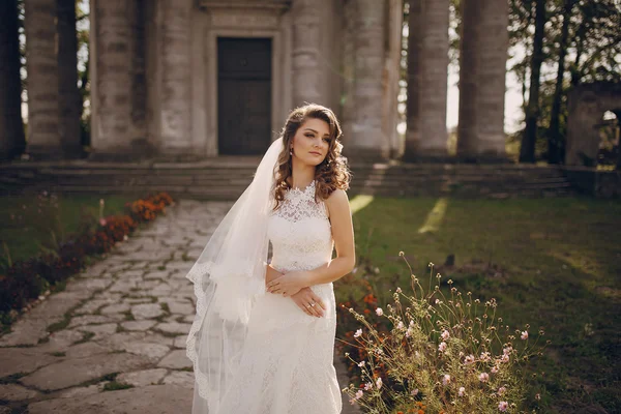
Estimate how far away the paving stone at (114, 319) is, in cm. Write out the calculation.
Opposite edges: (101, 321), (131, 319)
Real size ≈ 32.1 cm
Apparent size = sqrt((131 - 101)^2 + (321 - 319)^2) = 30 px
Focal length ≈ 510 px
Distance = focal length * real size / apparent size = 510 * 32.1 / 30 = 545.7 cm
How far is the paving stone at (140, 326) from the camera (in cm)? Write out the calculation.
Opposite edges: (120, 325), (157, 322)
Real size ≈ 38.5 cm
Apparent size = sqrt((157 - 120)^2 + (325 - 322)^2) = 37 px
Distance = focal length * real size / apparent size = 510 * 38.5 / 37 = 530.7 cm
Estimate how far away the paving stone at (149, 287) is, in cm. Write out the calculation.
Opposite edges: (138, 283), (161, 282)
Real size ≈ 28.7 cm
Apparent size = sqrt((161 - 138)^2 + (283 - 282)^2) = 23 px
Distance = focal length * real size / apparent size = 510 * 28.7 / 23 = 636.4 cm
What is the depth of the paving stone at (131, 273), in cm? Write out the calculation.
Opposite edges: (117, 274), (144, 272)
Real size ≈ 37.4 cm
Apparent size = sqrt((144 - 117)^2 + (274 - 272)^2) = 27 px
Distance = focal length * real size / apparent size = 510 * 37.4 / 27 = 706.4 cm
